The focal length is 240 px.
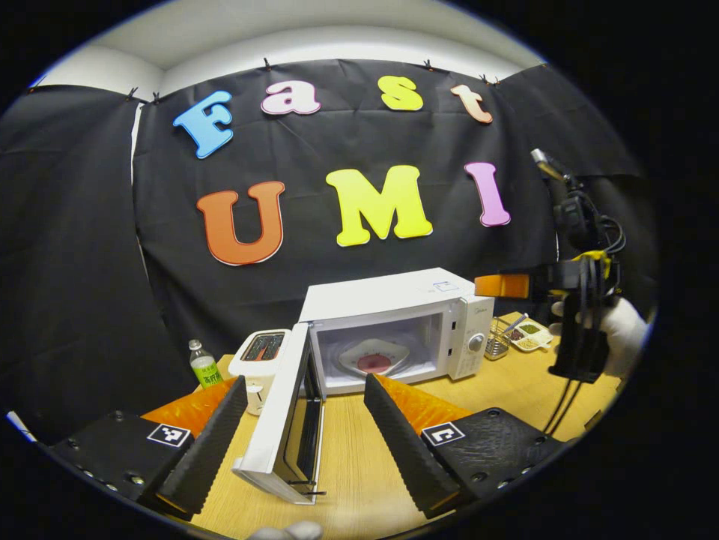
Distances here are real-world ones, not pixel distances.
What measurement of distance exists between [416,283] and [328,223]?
36.3 cm

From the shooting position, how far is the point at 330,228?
2.479ft

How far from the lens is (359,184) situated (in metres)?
0.76

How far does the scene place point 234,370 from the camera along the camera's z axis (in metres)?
0.37

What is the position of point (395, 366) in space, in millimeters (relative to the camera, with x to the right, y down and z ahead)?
(94, 254, 521)

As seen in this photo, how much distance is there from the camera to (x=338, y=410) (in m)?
0.43

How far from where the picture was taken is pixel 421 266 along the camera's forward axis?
828 mm

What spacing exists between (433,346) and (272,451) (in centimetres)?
44.9

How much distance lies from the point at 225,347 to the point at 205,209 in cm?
55.8

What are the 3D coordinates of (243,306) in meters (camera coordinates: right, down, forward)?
(-0.375, 0.136, 0.703)

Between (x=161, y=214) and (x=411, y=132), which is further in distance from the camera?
(x=411, y=132)

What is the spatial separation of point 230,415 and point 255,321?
0.69m

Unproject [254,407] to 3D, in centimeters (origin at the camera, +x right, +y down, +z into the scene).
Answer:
(-20.0, 32.4, 38.1)

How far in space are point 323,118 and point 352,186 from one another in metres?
0.32

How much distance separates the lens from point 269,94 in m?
0.62

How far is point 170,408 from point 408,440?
113 mm

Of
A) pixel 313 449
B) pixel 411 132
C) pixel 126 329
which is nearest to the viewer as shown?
pixel 313 449

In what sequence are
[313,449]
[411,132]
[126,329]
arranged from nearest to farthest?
[313,449] → [126,329] → [411,132]

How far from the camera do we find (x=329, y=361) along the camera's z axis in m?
0.56

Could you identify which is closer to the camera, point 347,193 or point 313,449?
point 313,449

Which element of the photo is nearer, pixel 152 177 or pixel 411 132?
pixel 152 177

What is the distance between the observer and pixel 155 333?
0.55 m

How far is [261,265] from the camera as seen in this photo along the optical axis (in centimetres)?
70.6
